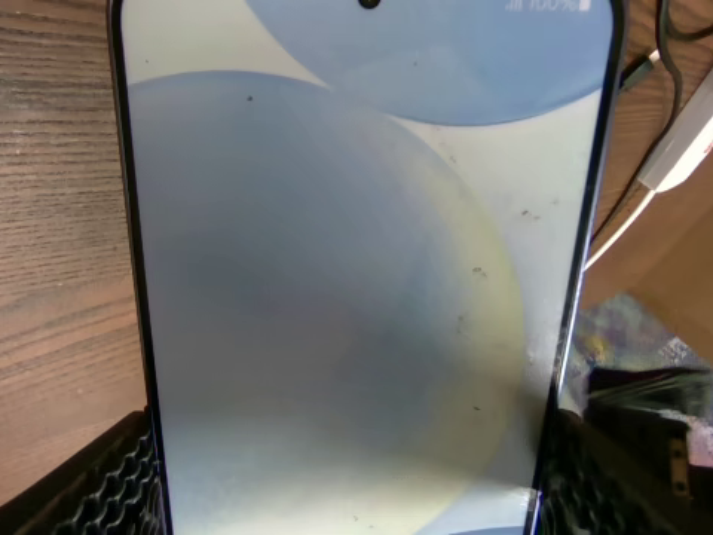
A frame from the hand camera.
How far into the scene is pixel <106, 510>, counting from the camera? 7.4 cm
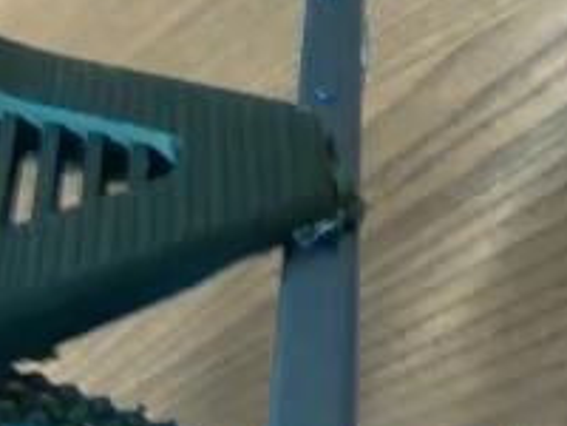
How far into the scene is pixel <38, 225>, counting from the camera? 8.6 cm
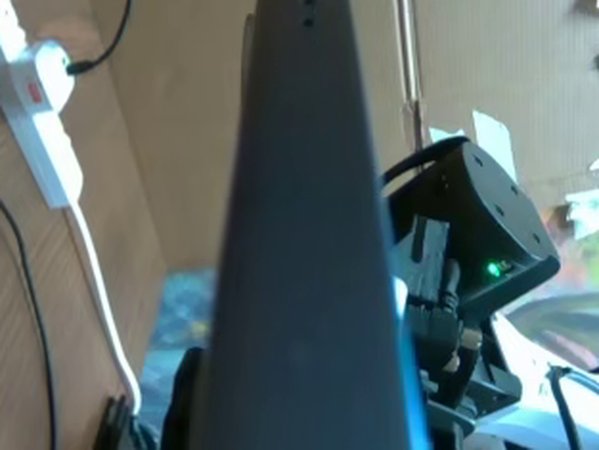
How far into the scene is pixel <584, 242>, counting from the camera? 112.7 cm
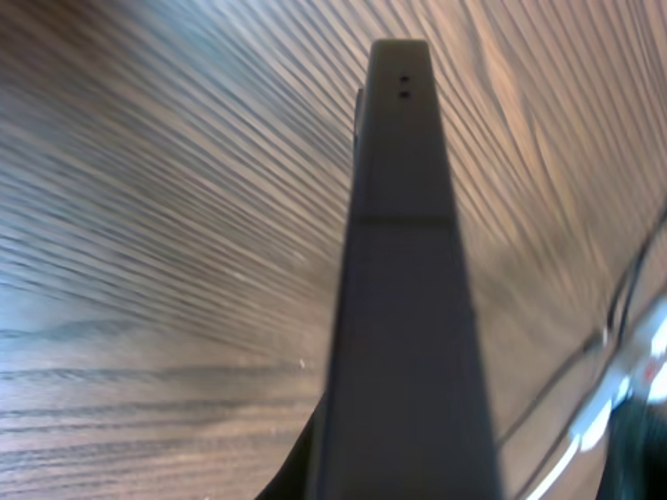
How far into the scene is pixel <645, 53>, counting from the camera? 24.7 cm
